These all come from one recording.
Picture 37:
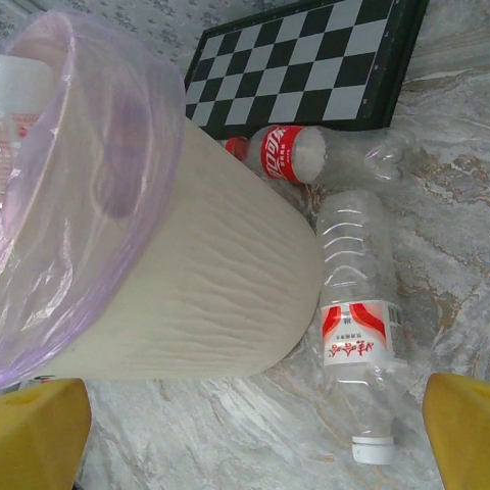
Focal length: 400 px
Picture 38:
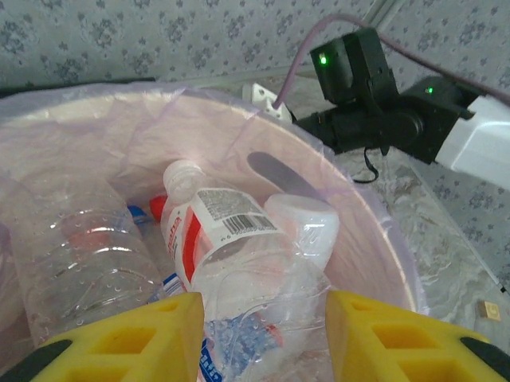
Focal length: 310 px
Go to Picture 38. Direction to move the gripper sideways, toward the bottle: left.
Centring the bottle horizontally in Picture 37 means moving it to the left.
